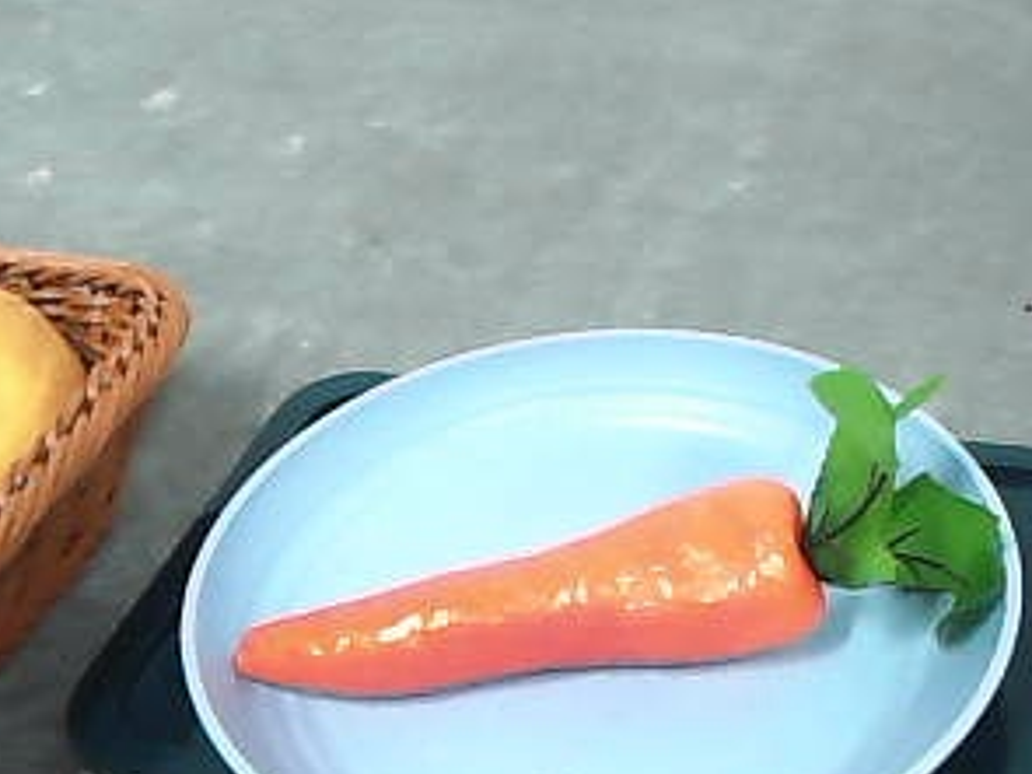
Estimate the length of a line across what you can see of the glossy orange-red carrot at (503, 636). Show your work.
Real span ~ 11.9 cm
Opposite edges: (310, 692), (801, 552)
Span in pixels = sqrt((801 - 310)**2 + (692 - 552)**2) = 511 px
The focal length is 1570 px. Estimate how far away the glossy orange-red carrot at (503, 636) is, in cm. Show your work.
Distance = focal length * real span / span in pixels = 1570 * 11.9 / 511 = 36.6 cm
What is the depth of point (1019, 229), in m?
0.512
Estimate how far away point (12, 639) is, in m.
0.406
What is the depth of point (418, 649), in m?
0.361
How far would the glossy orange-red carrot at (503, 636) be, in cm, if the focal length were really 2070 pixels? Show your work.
Distance = focal length * real span / span in pixels = 2070 * 11.9 / 511 = 48.2 cm
